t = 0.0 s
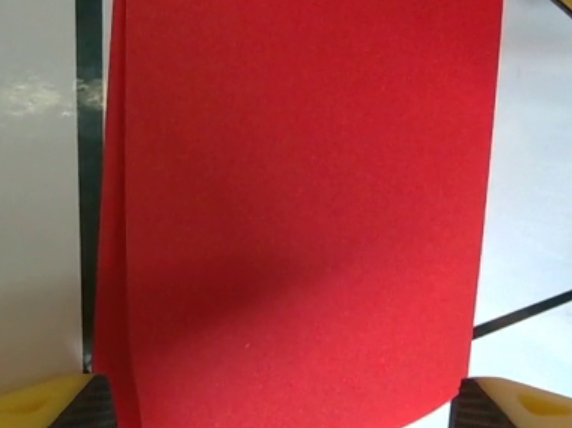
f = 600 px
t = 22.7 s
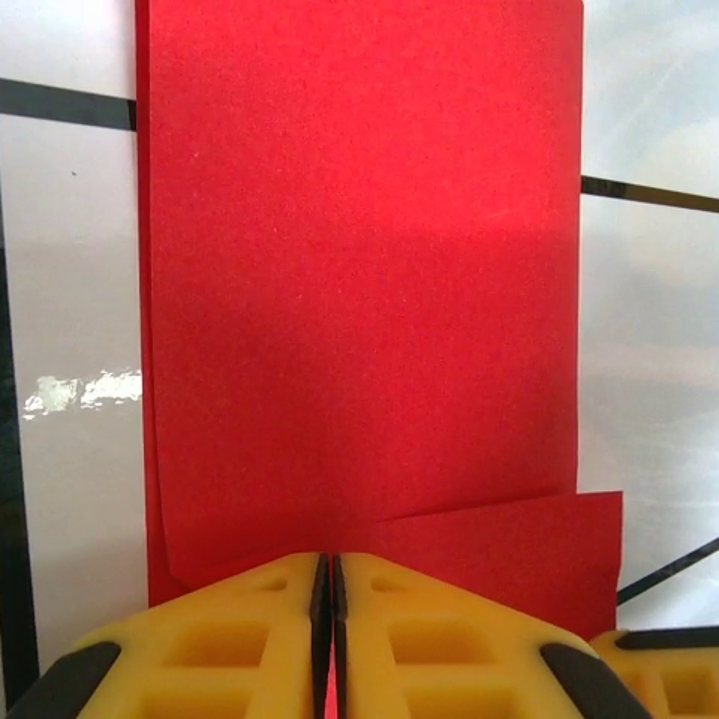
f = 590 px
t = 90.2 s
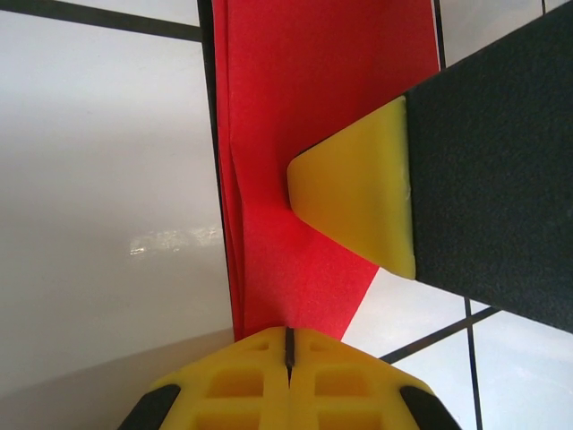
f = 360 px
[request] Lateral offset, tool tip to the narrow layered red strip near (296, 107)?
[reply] 2 mm to the right
